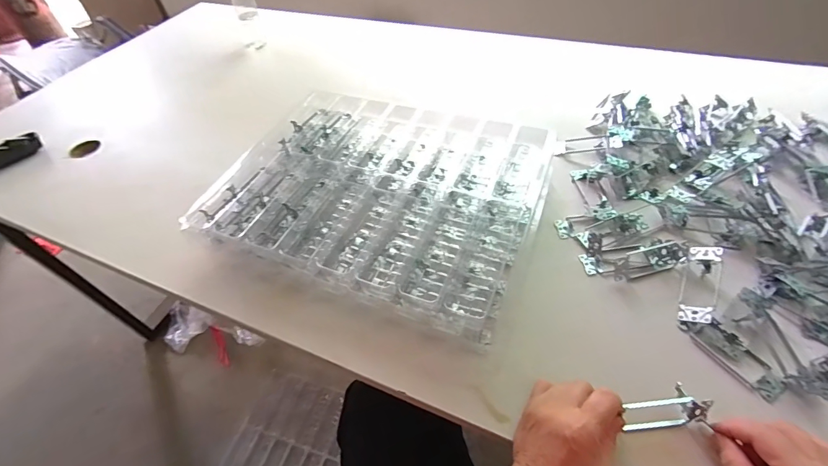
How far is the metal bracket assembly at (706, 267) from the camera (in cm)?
48.0
